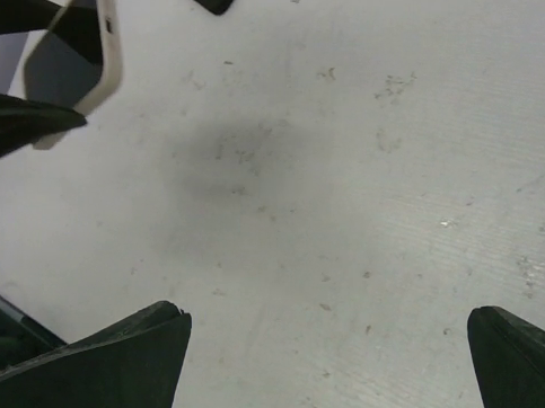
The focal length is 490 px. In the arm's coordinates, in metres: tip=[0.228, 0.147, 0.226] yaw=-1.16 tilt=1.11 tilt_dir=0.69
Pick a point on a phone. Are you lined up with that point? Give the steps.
Phone: at (75, 59)
Spot straight below the gripper: (483, 320)
Offset right in the picture: about -0.216 m
Offset up in the picture: about 0.169 m
Picture right, in the arm's axes = (cos(yaw), sin(yaw)) = (cos(-1.16), sin(-1.16)) = (0.399, -0.917)
Picture up, in the arm's axes = (-sin(yaw), cos(yaw)) = (0.917, 0.399)
Move = offset right * picture right + offset up * picture up = -0.216 * (0.399, -0.917) + 0.169 * (0.917, 0.399) = (0.069, 0.266) m
Target = tip + move = (0.228, 0.147) + (0.069, 0.266) = (0.297, 0.413) m
Length of the move = sqrt(0.069^2 + 0.266^2) = 0.275 m
Lined up (within 0.02 m)? 0.275 >= 0.02, so no
